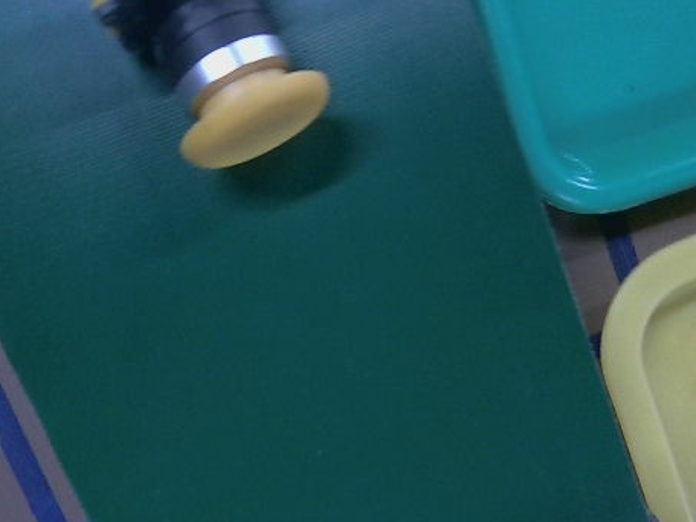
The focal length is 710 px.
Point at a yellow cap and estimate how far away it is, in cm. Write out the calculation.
Location: (258, 112)
Edges: (180, 150), (326, 77)
Apparent size = sqrt((326 - 180)^2 + (150 - 77)^2) = 163 px
Physical size: about 3.9 cm
Depth = focal length * physical size / apparent size = 710 * 3.9 / 163 = 17.0 cm
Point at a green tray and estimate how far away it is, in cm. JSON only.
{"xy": [641, 98], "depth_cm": 24.6}
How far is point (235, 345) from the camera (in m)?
0.184
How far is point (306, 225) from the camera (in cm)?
18.0
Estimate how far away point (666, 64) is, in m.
0.245
